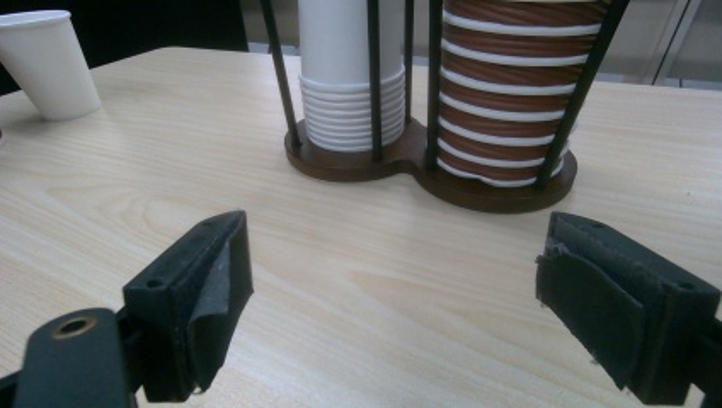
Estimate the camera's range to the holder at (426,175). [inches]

9.3 in

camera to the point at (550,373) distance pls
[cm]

13.9 cm

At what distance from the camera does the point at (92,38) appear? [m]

1.108 m

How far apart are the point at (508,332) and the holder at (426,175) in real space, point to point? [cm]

11.1 cm

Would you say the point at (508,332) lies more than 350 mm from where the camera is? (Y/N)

N

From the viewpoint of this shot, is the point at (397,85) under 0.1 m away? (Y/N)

N

